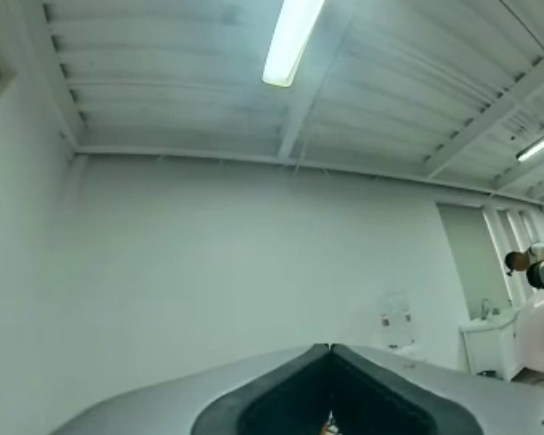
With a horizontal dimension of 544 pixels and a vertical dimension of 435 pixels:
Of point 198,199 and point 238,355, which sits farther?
point 198,199

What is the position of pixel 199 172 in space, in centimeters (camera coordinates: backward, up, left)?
(-234.1, 42.7, 69.6)

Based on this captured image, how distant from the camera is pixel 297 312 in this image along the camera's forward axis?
1.923 meters

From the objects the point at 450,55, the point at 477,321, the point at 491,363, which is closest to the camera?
the point at 450,55

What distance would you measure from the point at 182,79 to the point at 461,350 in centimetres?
376.2

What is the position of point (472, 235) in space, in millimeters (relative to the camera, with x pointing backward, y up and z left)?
(-2862, -262, -2993)

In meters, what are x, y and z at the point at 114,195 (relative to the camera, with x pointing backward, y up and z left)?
(-2.072, 0.199, 1.405)

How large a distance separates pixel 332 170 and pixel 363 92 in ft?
3.243

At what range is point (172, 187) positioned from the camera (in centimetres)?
222.2

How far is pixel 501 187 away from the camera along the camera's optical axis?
3.007 m

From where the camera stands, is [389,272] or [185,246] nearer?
[185,246]

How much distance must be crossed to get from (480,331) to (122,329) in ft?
10.889

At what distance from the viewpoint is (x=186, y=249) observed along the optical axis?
6.567ft

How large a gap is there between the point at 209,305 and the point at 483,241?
3.916 meters

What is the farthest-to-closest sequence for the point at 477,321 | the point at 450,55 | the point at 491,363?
the point at 477,321 → the point at 491,363 → the point at 450,55

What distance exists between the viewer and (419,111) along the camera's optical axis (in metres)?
1.992

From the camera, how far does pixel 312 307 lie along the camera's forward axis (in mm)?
1956

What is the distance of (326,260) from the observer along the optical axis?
216.5 cm

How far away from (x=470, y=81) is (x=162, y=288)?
10.443 feet

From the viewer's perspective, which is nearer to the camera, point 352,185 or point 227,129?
point 227,129

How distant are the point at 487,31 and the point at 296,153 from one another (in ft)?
6.581

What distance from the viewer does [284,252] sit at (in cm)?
213.2

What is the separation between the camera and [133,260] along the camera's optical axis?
1.880 meters
